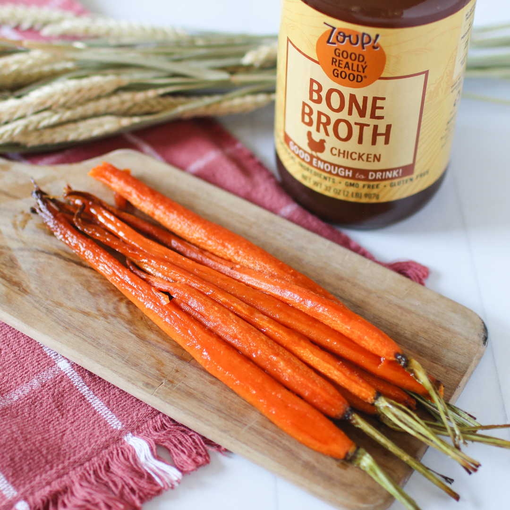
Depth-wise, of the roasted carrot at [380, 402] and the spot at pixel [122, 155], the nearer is the roasted carrot at [380, 402].
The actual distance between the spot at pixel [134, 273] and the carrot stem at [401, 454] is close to 0.16 m.
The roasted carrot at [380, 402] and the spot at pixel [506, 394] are 0.08 m apart.
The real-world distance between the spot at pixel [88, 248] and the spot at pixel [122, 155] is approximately 0.09 m.
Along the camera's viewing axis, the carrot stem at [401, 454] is 0.36 m out.
